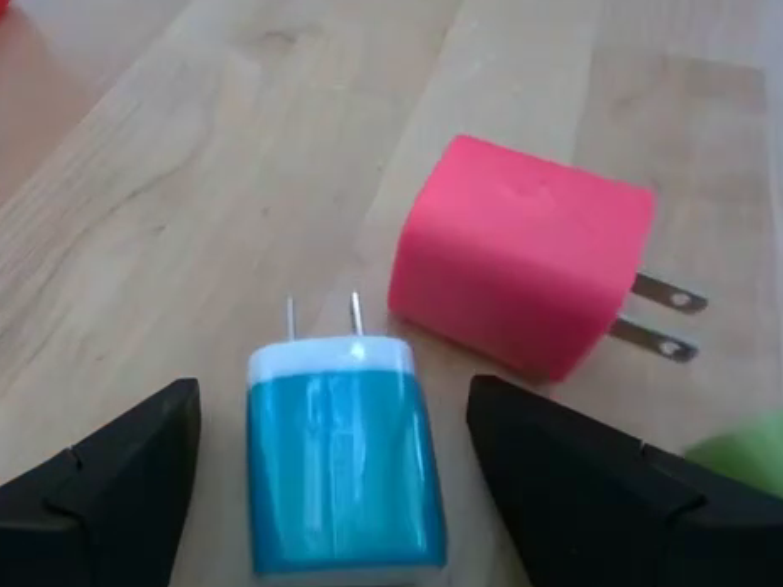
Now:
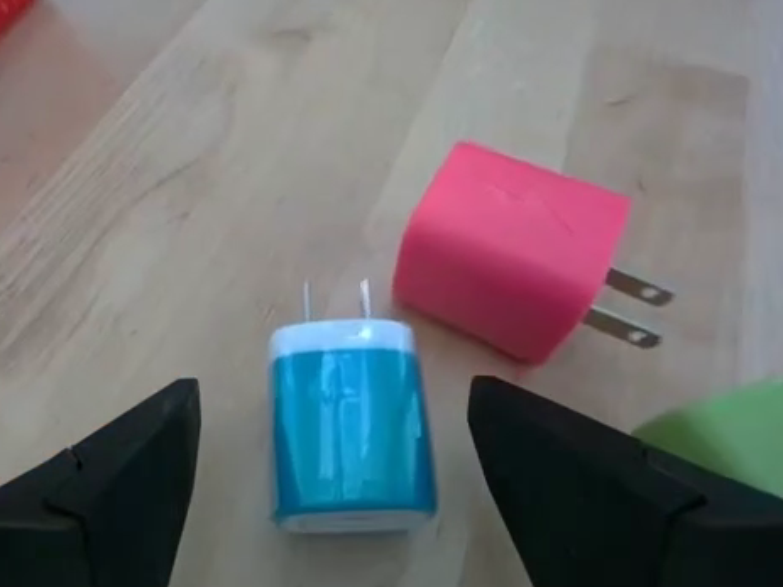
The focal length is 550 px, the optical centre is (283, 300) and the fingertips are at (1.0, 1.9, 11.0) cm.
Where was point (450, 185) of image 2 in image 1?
[450, 180]
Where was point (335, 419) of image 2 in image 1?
[324, 456]
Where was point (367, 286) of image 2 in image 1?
[358, 298]
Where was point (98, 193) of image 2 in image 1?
[67, 207]
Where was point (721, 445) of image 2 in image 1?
[779, 473]
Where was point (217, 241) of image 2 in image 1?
[193, 256]
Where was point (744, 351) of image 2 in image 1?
out of view
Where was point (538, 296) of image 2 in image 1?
[557, 303]
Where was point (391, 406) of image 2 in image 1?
[388, 438]
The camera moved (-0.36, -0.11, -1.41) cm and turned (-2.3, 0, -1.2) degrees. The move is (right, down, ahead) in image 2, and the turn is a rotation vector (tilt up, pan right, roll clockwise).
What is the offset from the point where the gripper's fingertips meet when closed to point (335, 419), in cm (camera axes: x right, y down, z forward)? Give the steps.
In image 1: (324, 456)
Lens distortion: small
With the camera's turn undone = (324, 456) rotated by (2.3, 0, 1.2) degrees = (321, 433)
Parallax in x = 321 − 335 = -14 px
Pixels from centre = 321 − 283 = 38 px
Depth = (focal length × move right − pixels from centre × move ahead) / parallax = (550 × (-0.36) − 38 × (-1.41)) / (-14) = (-198 − (-53.58)) / (-14) = -144.42 / (-14) = 10.3 cm
Right of the camera = (x − centre x) × depth / focal length = (335 − 283) × 10.3 / 550 = 1.0 cm
Down from the camera = (y − centre y) × depth / focal length = (419 − 300) × 10.3 / 550 = 2.2 cm
From the fingertips = (right, down, depth) − fingertips = (1.0, 2.2, 10.3) − (1.0, 1.9, 11.0) = (0.0, 0.3, -0.7) cm
Would closing now pinch that exact spot? yes
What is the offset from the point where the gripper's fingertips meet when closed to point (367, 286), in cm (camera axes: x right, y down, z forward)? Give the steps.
In image 1: (358, 298)
Lens distortion: small
With the camera's turn undone = (358, 298) rotated by (2.3, 0, 1.2) degrees = (358, 277)
Parallax in x = 358 − 367 = -9 px, too small to triangulate
Estimated depth ≈ 14.1 cm
Right of the camera = (x − centre x) × depth / focal length = (367 − 283) × 14.1 / 550 = 2.2 cm
Down from the camera = (y − centre y) × depth / focal length = (286 − 300) × 14.1 / 550 = -0.4 cm
From the fingertips = (right, down, depth) − fingertips = (2.2, -0.4, 14.1) − (1.0, 1.9, 11.0) = (1.2, -2.3, 3.1) cm
Would closing now pinch that exact spot? no
